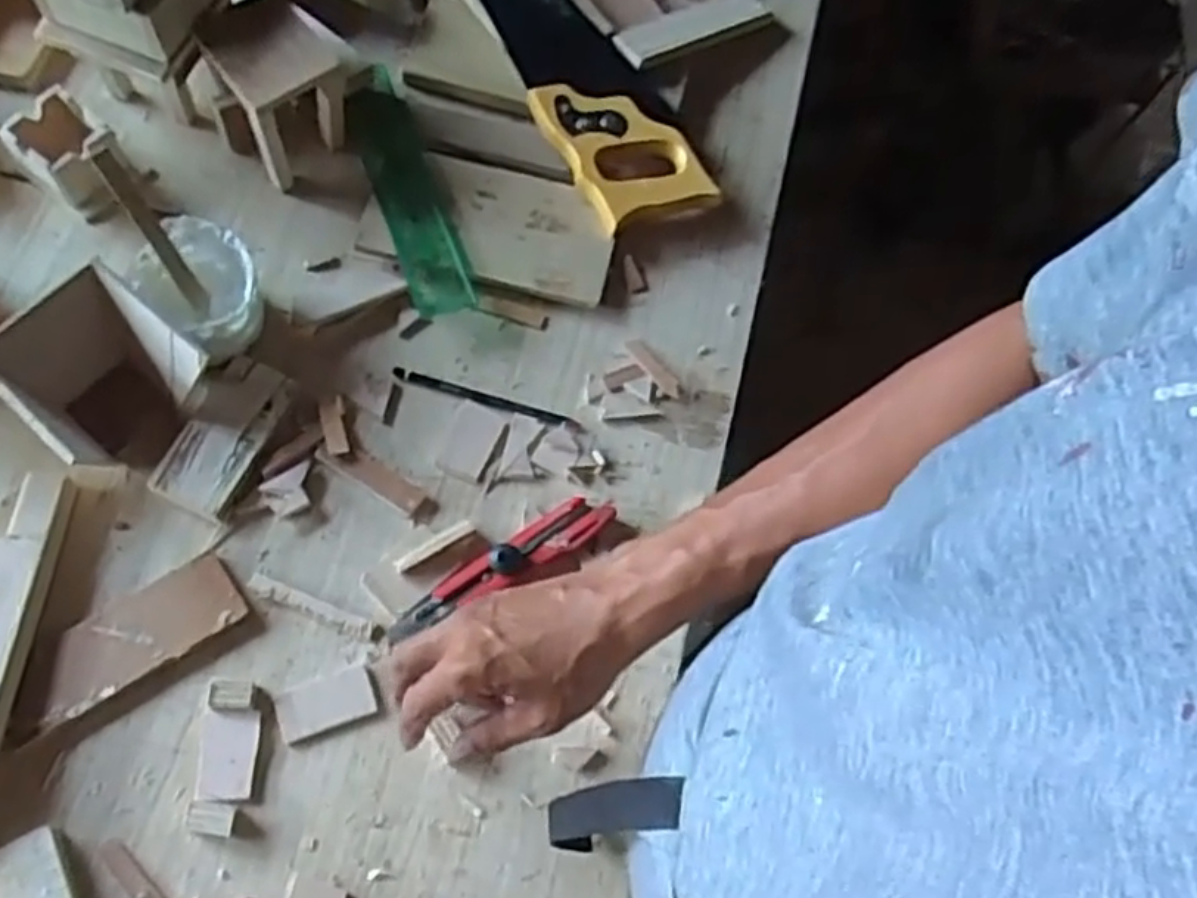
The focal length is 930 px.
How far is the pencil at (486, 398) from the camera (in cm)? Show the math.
Edge pixels: (391, 371), (580, 427)
Actual size across the line of sight ≈ 14.5 cm
Size in the image = √((580 − 391)² + (427 − 371)²) = 197 px
Depth = focal length × actual size ÷ size in the image = 930 × 14.5 ÷ 197 = 68.5 cm
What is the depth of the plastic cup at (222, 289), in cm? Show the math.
Edge pixels: (143, 248), (256, 338)
Actual size across the line of sight ≈ 10.5 cm
Size in the image = √((256 − 143)² + (338 − 248)²) = 144 px
Depth = focal length × actual size ÷ size in the image = 930 × 10.5 ÷ 144 = 67.8 cm
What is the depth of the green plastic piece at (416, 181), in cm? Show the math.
Edge pixels: (372, 69), (460, 312)
Actual size across the line of sight ≈ 20.5 cm
Size in the image = √((460 − 372)² + (312 − 69)²) = 258 px
Depth = focal length × actual size ÷ size in the image = 930 × 20.5 ÷ 258 = 73.9 cm
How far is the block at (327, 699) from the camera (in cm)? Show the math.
Edge pixels: (277, 722), (375, 685)
Actual size across the line of sight ≈ 6.7 cm
Size in the image = √((375 − 277)² + (722 − 685)²) = 105 px
Depth = focal length × actual size ÷ size in the image = 930 × 6.7 ÷ 105 = 59.3 cm
